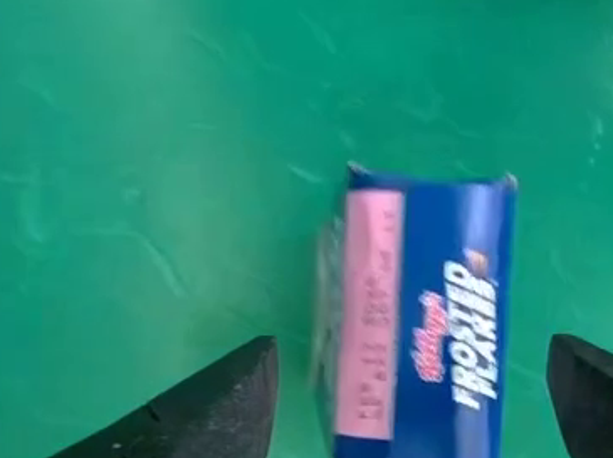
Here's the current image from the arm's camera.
Could you work out the full three-part move from my fingertips to the blue cereal box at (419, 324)?
Left: 1 mm / up: 4 mm / forward: 11 mm
